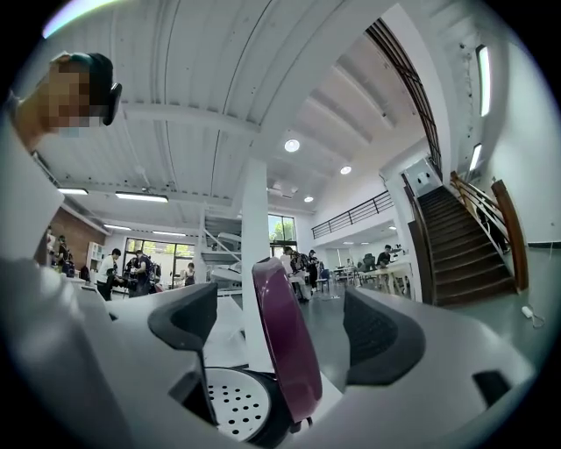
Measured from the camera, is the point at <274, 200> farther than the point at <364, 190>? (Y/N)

Y.

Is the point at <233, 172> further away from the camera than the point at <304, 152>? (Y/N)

N.

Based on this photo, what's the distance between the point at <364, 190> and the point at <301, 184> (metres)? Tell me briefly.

roughly 3.47 meters

